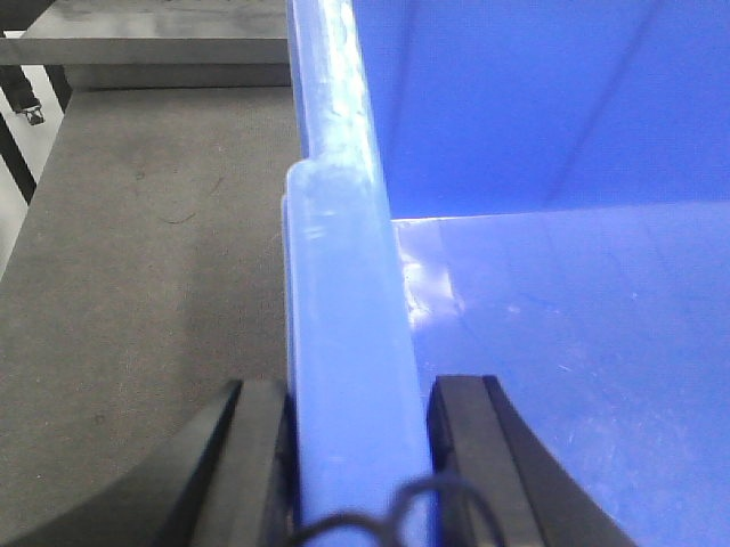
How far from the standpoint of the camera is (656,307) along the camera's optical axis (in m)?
0.319

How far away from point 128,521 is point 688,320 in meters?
0.331

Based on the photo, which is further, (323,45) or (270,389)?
(323,45)

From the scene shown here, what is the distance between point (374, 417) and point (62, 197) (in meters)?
0.692

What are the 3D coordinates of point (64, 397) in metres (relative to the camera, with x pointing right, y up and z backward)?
(-0.250, -0.129, -0.495)

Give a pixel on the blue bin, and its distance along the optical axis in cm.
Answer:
[536,331], 30.6 cm

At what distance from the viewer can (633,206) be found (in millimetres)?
357

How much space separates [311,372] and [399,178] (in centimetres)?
22.4

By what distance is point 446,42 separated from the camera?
0.807 ft

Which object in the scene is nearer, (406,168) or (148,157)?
(406,168)

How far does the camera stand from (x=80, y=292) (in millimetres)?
581

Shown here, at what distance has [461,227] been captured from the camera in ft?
1.145

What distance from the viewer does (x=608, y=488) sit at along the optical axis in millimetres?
260

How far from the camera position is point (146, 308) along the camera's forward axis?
0.564 meters

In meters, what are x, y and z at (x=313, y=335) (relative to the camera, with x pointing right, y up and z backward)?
(-0.007, -0.015, -0.098)

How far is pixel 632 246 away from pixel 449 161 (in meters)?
0.129

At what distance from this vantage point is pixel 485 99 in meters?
0.266

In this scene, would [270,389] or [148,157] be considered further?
[148,157]
